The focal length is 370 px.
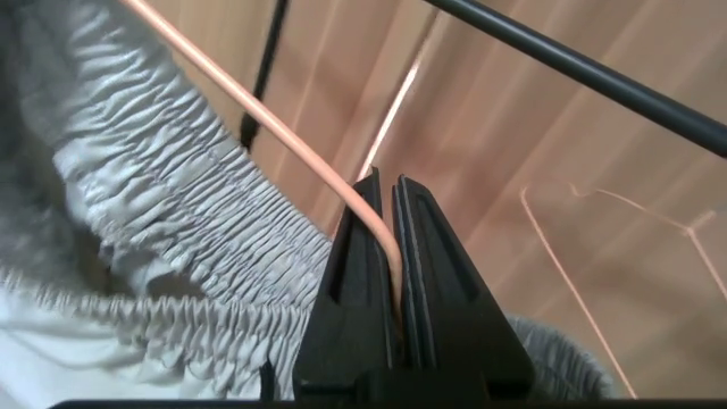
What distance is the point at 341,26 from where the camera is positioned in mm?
686

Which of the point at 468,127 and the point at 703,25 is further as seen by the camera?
the point at 468,127

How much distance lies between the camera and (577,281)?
670mm

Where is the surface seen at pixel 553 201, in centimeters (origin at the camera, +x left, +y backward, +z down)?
(-33.1, -63.6, -0.7)

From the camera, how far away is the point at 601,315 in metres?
0.675

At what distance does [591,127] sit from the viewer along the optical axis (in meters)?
0.562

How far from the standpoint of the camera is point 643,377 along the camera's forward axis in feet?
2.256

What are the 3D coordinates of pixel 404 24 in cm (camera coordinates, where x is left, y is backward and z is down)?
(-7.4, -63.6, -31.3)

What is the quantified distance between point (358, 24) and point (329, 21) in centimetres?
6.3

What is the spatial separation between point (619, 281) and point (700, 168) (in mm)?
220

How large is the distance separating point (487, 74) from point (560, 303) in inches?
17.75

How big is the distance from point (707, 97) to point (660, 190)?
139 mm

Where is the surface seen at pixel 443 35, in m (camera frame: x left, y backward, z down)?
(-0.135, -0.608, -0.281)

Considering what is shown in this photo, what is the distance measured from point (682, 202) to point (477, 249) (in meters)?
0.326

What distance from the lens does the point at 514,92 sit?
0.594m

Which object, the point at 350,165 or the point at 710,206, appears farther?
the point at 350,165

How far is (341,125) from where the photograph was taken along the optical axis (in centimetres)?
78.5

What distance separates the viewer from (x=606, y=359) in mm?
704

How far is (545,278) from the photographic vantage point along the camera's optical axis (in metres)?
0.698

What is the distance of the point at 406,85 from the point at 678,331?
2.077ft
